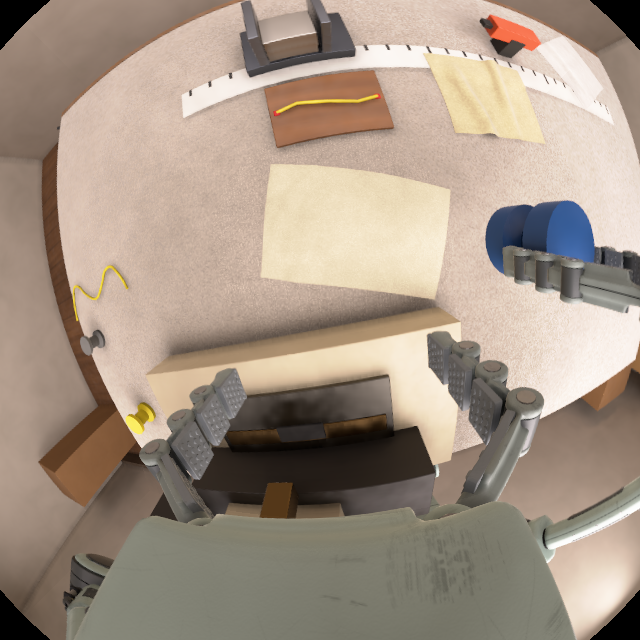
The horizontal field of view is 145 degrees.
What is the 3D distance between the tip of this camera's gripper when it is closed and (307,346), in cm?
19.2

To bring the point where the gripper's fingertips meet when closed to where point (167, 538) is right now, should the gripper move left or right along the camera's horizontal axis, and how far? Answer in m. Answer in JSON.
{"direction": "left", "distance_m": 0.038}

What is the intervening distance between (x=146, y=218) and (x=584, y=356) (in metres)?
1.031

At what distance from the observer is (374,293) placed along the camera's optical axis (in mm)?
376

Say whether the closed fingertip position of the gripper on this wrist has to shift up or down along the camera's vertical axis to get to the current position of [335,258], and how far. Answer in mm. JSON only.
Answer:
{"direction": "up", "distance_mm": 119}

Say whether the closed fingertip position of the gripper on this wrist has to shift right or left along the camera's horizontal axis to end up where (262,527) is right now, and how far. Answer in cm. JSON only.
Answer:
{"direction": "left", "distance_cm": 1.9}

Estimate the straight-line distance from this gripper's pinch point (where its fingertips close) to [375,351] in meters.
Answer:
0.183

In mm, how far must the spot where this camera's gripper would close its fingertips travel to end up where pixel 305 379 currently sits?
197

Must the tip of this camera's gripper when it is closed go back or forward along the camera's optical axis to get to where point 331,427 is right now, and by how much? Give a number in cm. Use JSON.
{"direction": "forward", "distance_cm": 19.1}

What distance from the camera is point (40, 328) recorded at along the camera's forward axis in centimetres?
108.6

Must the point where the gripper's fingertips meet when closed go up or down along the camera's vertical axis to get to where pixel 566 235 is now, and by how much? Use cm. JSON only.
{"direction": "up", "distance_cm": 8.9}

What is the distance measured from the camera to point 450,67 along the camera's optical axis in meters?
0.235

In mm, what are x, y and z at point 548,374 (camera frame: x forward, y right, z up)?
(405, 529, -126)

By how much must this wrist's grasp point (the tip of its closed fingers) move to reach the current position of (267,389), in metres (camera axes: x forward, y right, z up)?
(0.196, -0.081, -0.069)

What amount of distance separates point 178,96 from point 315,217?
1.210 feet

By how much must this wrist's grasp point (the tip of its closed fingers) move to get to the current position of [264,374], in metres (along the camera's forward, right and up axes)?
(0.189, -0.083, -0.046)

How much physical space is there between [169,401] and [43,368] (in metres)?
2.006

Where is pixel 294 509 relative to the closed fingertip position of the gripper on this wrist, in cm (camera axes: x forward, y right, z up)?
(7.3, -3.5, -17.7)

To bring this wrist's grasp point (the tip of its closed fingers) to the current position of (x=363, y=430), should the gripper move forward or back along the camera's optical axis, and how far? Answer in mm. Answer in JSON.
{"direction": "forward", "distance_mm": 190}

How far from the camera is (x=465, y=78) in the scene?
0.795 feet
